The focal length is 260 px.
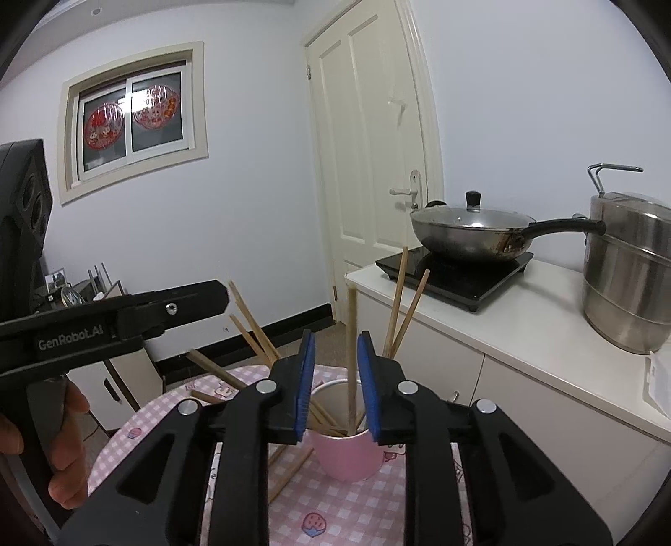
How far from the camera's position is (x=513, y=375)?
0.971ft

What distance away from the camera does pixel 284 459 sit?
26.7 cm

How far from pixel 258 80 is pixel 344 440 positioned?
181.6 cm

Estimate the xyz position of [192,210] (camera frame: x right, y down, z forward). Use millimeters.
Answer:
(-824, -372, 1322)

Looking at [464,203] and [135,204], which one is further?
[135,204]

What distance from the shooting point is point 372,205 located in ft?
4.091

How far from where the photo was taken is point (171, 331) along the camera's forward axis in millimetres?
1418

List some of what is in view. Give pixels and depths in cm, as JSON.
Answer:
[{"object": "cup", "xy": [350, 456], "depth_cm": 20.5}]

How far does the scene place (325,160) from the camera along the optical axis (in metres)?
1.485

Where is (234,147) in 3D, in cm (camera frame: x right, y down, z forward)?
(-59.4, -75.9, 134.4)

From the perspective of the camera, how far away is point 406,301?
19.64 inches

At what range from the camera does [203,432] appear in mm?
61

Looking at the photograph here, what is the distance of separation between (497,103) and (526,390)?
0.774 metres

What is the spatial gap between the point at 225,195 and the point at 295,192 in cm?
45.0

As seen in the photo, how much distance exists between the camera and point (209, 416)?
0.067m

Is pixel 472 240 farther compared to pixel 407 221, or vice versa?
pixel 407 221

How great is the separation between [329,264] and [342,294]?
0.231 meters

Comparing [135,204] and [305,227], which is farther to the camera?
[305,227]
